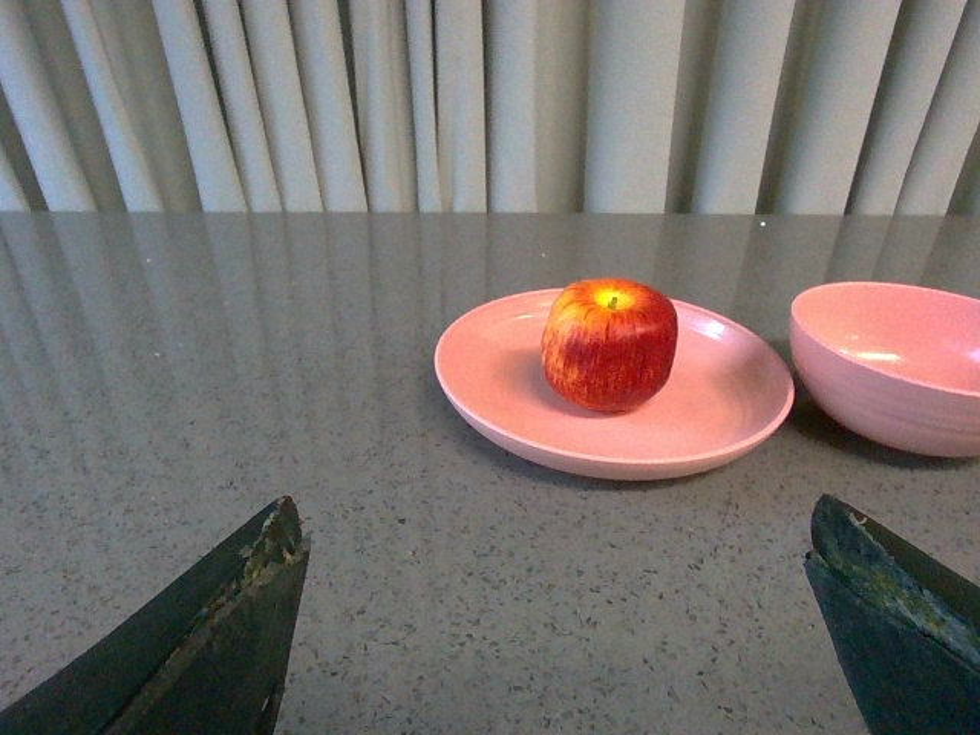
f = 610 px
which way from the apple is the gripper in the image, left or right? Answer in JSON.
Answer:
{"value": "left"}
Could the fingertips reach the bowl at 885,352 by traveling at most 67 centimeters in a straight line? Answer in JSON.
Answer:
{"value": true}
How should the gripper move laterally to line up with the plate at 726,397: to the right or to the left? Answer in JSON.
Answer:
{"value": "right"}
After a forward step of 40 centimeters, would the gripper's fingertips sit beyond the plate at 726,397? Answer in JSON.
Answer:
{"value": true}
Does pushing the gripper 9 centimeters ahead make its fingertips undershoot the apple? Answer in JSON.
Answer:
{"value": true}
